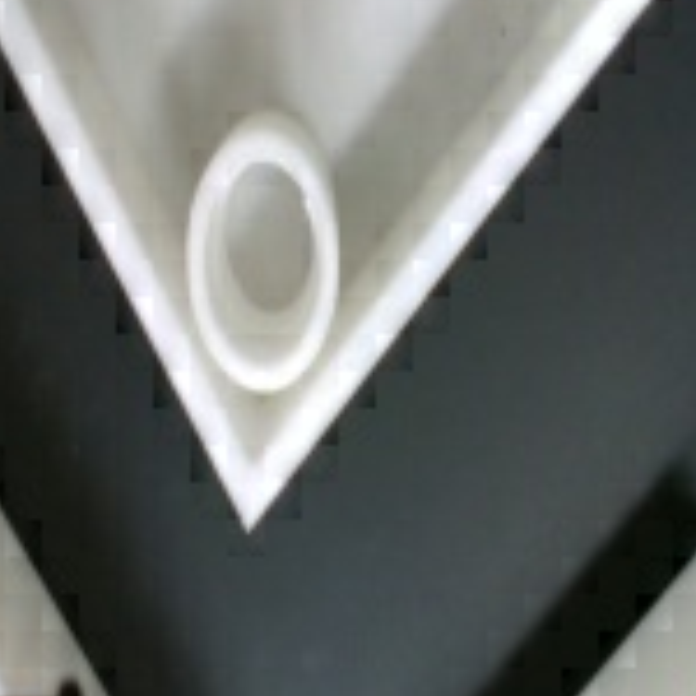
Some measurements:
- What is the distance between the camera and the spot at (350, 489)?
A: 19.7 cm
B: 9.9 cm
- A
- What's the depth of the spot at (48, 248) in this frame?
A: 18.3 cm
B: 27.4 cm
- A
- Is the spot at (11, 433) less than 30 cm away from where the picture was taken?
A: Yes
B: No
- A
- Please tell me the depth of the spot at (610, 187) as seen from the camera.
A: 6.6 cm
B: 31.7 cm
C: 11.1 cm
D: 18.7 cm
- D
